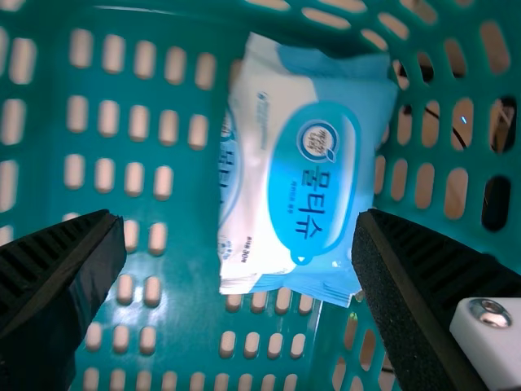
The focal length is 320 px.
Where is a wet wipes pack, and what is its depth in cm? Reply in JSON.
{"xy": [308, 113], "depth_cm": 15.8}
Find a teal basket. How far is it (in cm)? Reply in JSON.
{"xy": [115, 85], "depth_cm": 18.5}
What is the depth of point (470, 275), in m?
0.077
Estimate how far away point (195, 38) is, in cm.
18.4
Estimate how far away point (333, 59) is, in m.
0.184
